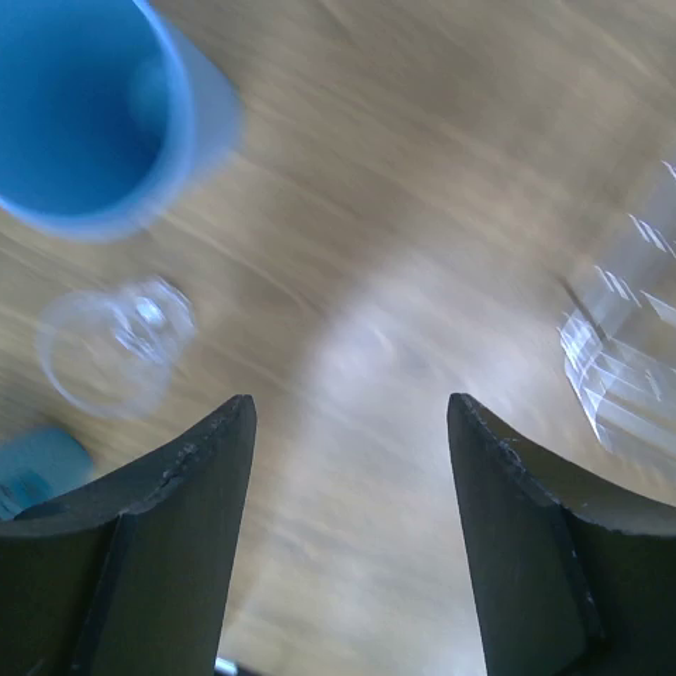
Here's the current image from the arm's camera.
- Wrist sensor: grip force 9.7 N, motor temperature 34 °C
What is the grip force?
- The grip force is 9.7 N.
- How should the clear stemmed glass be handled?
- Gently, with a light grip
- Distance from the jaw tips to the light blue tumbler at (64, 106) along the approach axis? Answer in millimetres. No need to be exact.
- Roughly 150 mm
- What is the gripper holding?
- Nothing
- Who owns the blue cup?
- Can't tell from the photo
